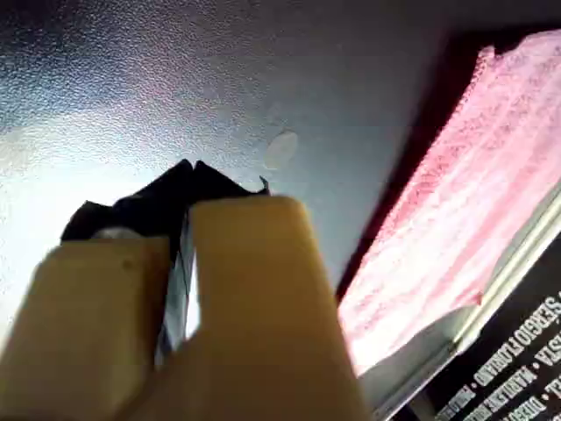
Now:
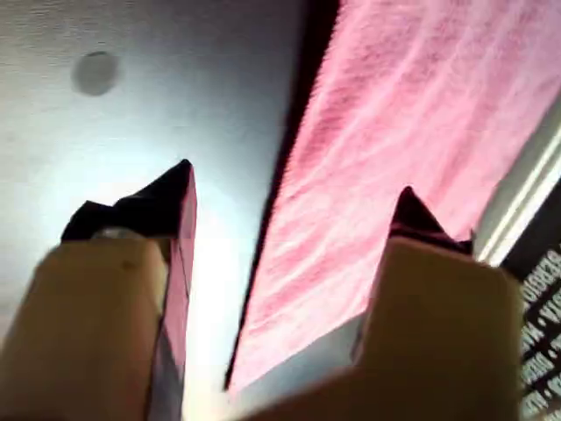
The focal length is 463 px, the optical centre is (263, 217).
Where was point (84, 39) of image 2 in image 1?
[285, 119]
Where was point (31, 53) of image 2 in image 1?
[244, 133]
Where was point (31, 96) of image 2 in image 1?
[231, 169]
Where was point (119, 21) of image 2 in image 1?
[313, 104]
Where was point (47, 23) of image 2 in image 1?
[265, 106]
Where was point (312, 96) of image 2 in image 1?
[419, 163]
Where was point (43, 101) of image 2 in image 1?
[236, 174]
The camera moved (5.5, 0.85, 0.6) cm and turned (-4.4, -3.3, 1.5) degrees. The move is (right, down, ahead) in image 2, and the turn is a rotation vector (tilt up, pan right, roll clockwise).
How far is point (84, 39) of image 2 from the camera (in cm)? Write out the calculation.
Match in image 1: (285, 119)
Lens distortion: small
Without the rotation = (285, 119) rotated by (4.4, 3.3, -1.5) degrees = (309, 80)
Shift in x = 309 - 84 = 225 px
Pixels from centre = 309 - 263 = 46 px
Depth = (focal length * move right - pixels from centre * move ahead) / shift = (463 * 5.5 - 46 * 0.6) / 225 = (2546.5 - 27.6) / 225 = 2518.9 / 225 = 11.2 cm
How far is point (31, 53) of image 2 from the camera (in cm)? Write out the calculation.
Match in image 1: (244, 133)
Lens distortion: small
Without the rotation = (244, 133) rotated by (4.4, 3.3, -1.5) degrees = (268, 96)
Shift in x = 268 - 31 = 237 px
Pixels from centre = 268 - 263 = 5 px
Depth = (focal length * move right - pixels from centre * move ahead) / shift = (463 * 5.5 - 5 * 0.6) / 237 = (2546.5 - 3) / 237 = 2543.5 / 237 = 10.7 cm
